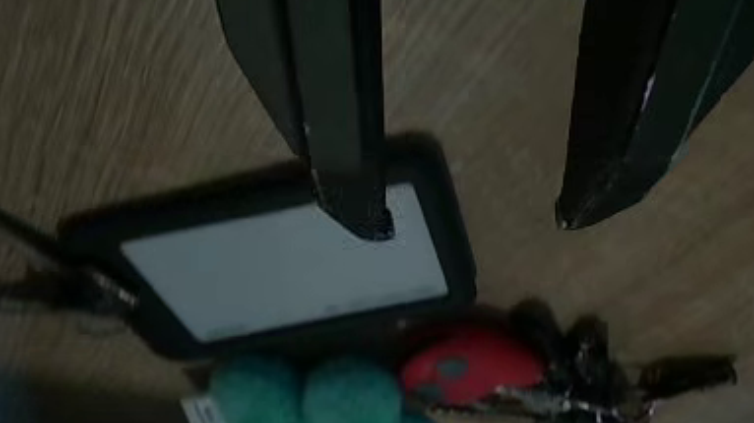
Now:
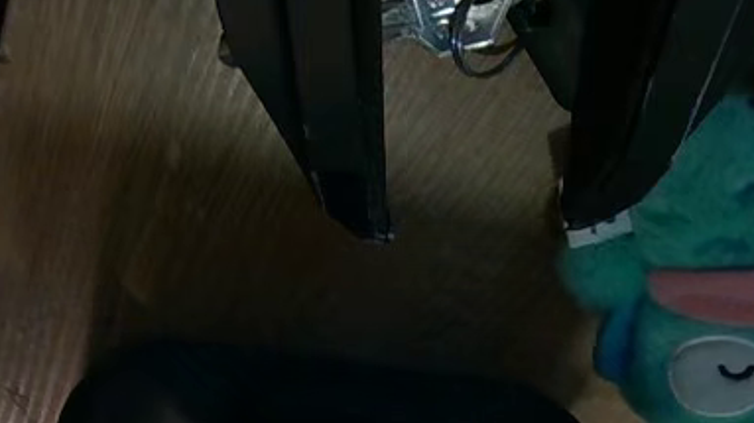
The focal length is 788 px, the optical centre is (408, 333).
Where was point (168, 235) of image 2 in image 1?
out of view
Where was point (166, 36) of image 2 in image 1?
out of view
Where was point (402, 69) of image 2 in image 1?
[69, 341]
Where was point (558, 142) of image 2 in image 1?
[190, 370]
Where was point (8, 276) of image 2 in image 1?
out of view
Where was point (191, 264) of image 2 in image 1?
out of view
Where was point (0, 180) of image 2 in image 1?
out of view
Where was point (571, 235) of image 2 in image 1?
out of view
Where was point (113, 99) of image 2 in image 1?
out of view
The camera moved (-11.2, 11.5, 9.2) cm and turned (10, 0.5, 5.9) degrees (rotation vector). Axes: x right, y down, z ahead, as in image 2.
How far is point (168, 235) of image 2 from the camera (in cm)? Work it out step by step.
Same point in image 1: out of view, so can't triangulate
Depth: about 18.7 cm
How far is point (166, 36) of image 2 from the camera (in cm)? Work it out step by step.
Same point in image 1: out of view, so can't triangulate
Depth: about 15.3 cm
